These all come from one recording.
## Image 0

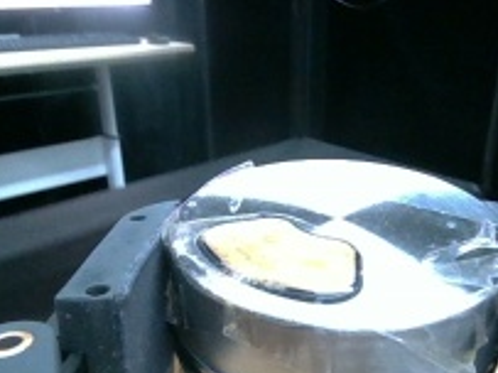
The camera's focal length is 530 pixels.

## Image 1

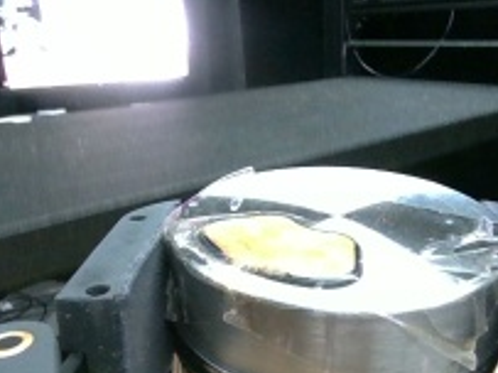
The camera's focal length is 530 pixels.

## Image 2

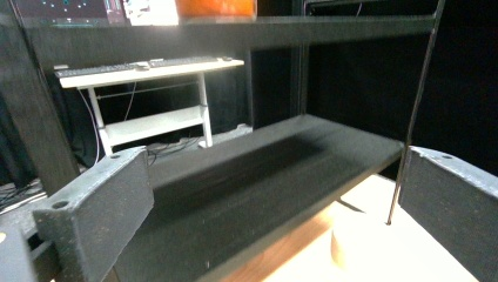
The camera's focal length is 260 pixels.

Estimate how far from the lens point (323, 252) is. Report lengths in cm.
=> Approx. 37.8 cm
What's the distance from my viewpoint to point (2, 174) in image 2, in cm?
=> Approx. 170.3 cm
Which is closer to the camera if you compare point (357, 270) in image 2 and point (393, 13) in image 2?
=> Point (357, 270) in image 2
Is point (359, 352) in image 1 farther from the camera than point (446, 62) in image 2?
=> No
